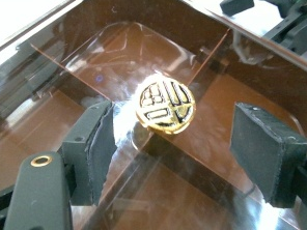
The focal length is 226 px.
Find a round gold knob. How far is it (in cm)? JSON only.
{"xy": [165, 105], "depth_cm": 12.3}
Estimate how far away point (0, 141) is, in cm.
18.8
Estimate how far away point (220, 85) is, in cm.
24.4
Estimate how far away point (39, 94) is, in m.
0.211
